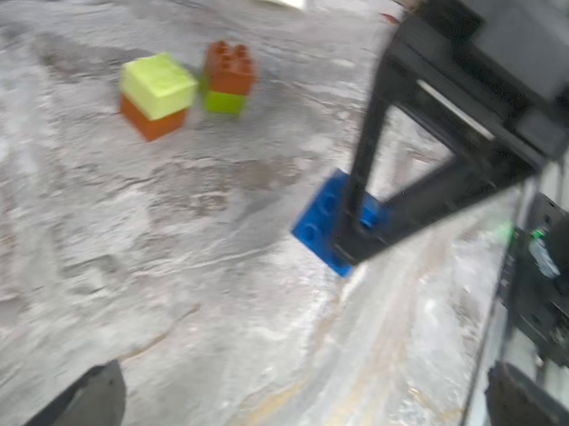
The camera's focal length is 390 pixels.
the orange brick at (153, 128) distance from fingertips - 19.2 cm
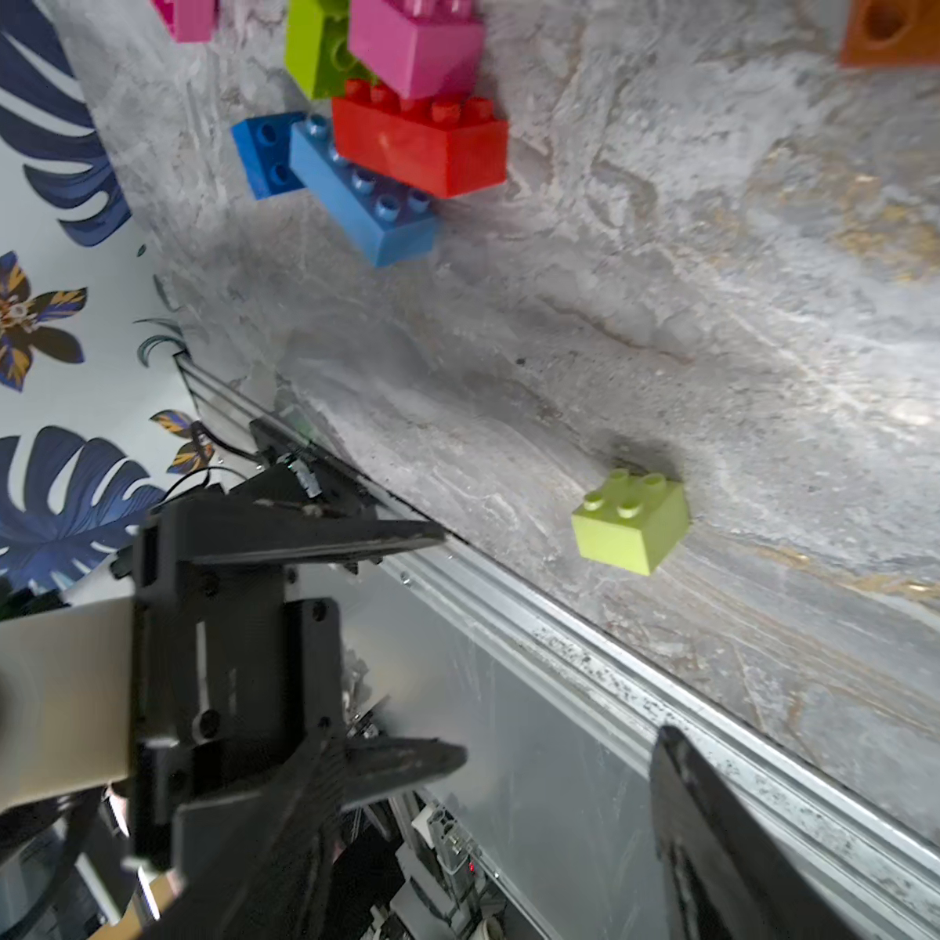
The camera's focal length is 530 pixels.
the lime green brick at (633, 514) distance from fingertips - 10.9 cm
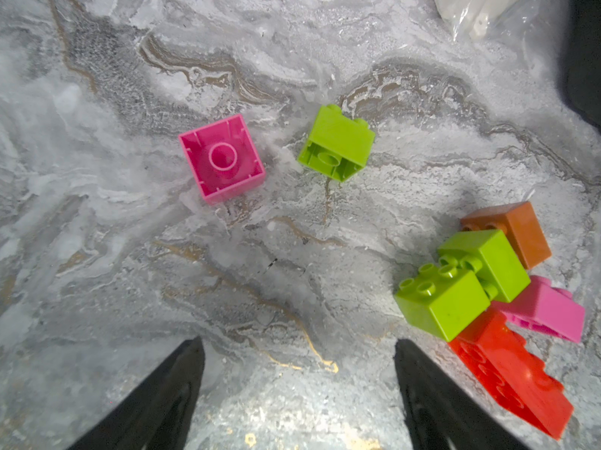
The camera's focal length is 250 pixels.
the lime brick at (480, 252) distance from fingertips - 10.7 cm
